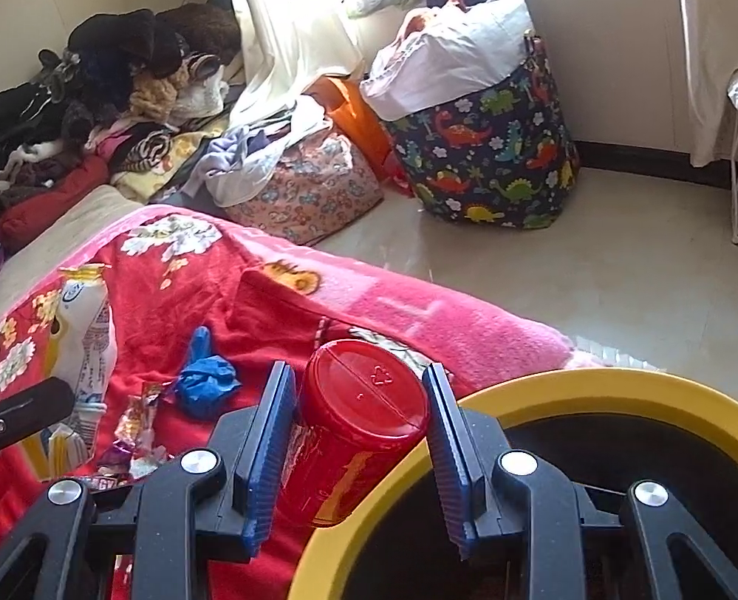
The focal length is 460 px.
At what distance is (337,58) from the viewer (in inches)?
62.13

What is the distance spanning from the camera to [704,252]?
915mm

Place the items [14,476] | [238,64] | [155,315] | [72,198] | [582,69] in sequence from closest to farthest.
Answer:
1. [14,476]
2. [155,315]
3. [582,69]
4. [72,198]
5. [238,64]

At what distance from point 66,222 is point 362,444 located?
1.513 metres

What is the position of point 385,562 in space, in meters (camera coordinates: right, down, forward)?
(0.010, 0.148, 0.224)

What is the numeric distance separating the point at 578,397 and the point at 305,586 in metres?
0.177

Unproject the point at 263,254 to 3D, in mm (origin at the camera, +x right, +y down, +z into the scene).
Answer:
(-121, -51, 509)

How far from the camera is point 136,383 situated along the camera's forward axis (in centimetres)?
38.5

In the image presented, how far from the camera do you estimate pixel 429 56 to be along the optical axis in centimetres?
95.6

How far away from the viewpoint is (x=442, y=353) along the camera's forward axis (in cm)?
33.4

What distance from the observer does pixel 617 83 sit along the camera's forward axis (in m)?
1.067

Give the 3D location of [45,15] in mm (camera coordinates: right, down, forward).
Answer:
(-1734, -1477, 1592)

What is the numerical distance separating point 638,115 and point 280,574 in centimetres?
140.3

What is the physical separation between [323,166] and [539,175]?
0.703 meters

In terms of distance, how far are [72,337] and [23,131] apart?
1833 millimetres

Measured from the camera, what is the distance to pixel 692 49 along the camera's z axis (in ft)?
2.375

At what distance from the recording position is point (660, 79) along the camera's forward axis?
96.3cm

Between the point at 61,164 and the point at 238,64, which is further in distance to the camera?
the point at 238,64

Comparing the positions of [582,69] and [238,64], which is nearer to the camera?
[582,69]

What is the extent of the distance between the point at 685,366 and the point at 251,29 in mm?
1888

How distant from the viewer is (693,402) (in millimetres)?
200

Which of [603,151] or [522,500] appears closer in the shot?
[522,500]

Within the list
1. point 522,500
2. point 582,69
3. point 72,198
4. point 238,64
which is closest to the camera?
point 522,500
